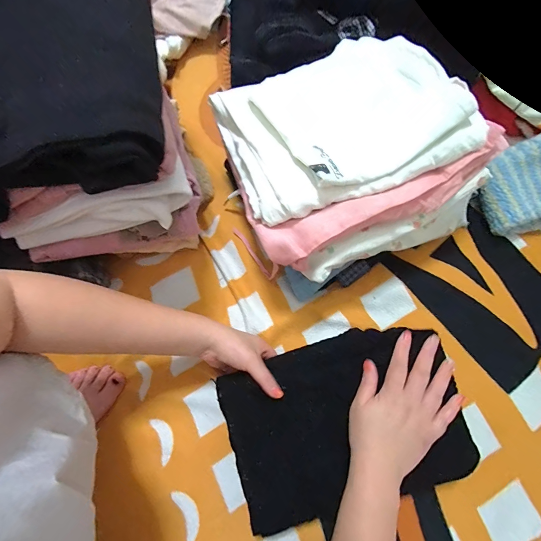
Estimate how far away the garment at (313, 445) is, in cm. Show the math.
Endpoints: (243, 494), (463, 415)
Physical size ≈ 29.0 cm
Size in pixels = √((463 - 243)² + (494 - 415)²) = 234 px
Focal length ≈ 300 px
Depth = focal length · physical size / size in pixels = 300 · 29.0 / 234 = 37.2 cm
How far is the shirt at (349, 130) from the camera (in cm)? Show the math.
Endpoints: (238, 177), (464, 82)
Physical size ≈ 30.2 cm
Size in pixels = √((464 - 238)² + (177 - 82)²) = 245 px
Depth = focal length · physical size / size in pixels = 300 · 30.2 / 245 = 37.0 cm
